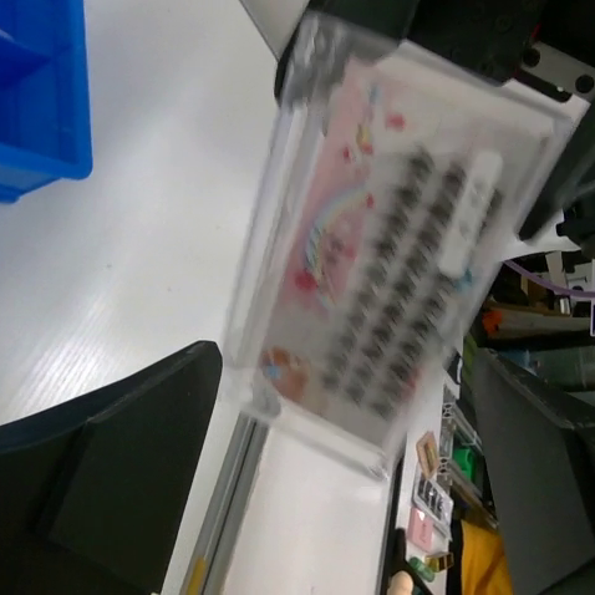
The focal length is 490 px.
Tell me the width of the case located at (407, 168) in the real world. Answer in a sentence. I'd say 65 millimetres.
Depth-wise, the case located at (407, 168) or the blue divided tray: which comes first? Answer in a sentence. The nearer one is the case.
